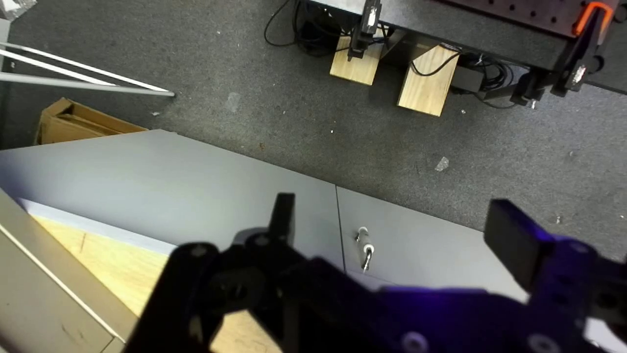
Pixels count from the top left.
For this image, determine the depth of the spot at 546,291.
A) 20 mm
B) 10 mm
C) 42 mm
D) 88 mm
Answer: D)
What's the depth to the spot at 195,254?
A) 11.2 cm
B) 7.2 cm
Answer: A)
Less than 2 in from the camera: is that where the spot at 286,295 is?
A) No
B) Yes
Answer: A)
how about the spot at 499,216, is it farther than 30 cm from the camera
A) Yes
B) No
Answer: B)
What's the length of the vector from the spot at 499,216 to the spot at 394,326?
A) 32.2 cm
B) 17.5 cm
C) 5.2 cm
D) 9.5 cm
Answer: D)
